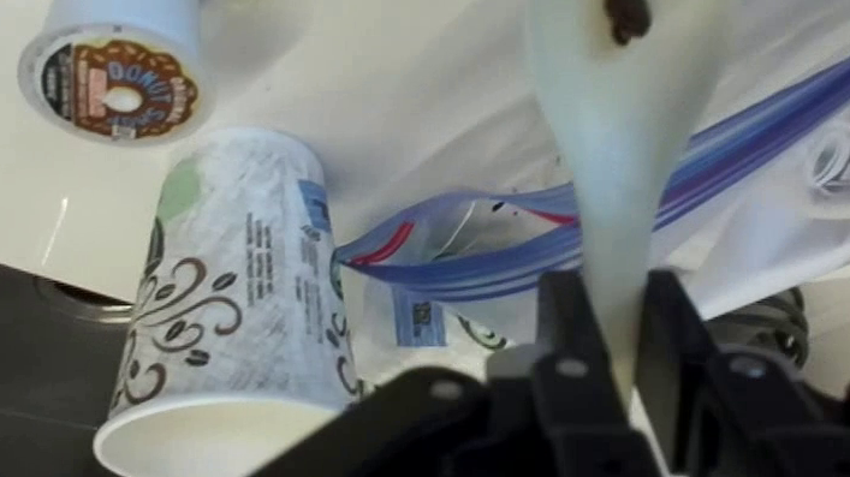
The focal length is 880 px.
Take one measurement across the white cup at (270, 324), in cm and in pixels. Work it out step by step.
True size: about 7.1 cm
Edges: (139, 289), (347, 345)
Size in the image = sqrt((347 - 139)^2 + (345 - 289)^2) = 215 px
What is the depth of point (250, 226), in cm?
29.7
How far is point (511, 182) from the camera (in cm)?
35.0
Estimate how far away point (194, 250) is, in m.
0.291
